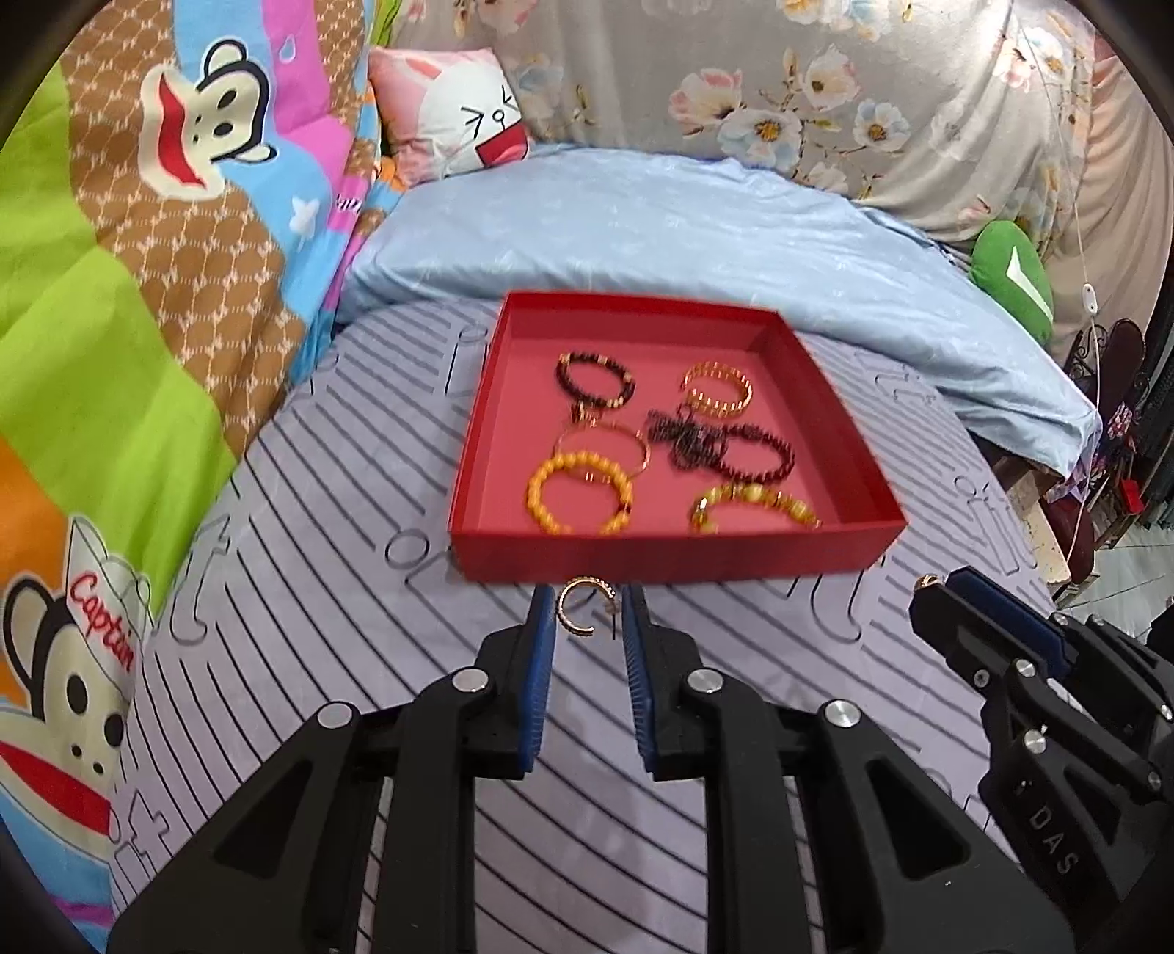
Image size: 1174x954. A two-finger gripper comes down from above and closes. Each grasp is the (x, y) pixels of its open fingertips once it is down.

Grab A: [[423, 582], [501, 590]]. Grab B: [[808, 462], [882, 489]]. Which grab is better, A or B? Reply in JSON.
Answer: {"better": "B", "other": "slips"}

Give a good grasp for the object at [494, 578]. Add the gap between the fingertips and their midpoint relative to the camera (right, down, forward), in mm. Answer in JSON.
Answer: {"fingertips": [[453, 406], [527, 409]], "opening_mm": 50, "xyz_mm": [-63, -46, 290]}

